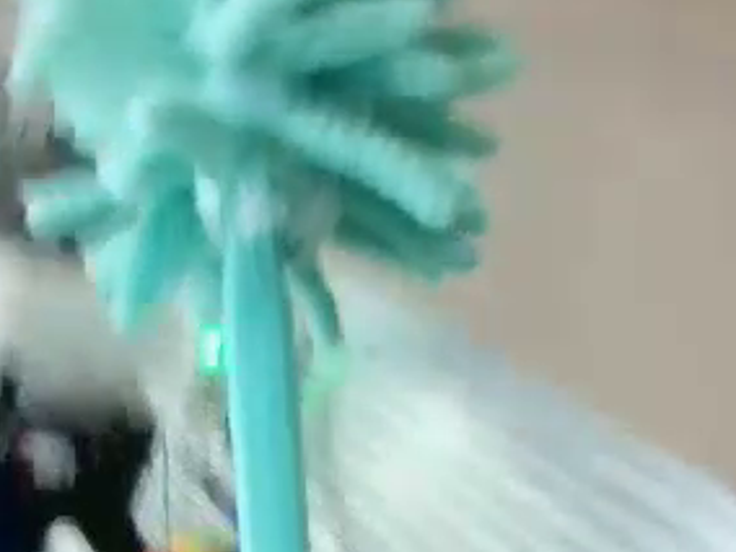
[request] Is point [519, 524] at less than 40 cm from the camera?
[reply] No.
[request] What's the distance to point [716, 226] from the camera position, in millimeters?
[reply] 521 mm.
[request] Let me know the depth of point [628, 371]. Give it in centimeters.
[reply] 55.2 cm.
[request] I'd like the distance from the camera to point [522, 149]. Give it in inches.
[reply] 25.4 in.
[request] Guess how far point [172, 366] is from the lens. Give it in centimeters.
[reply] 102.9 cm.
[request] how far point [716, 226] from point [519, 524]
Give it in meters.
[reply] 0.351 m.
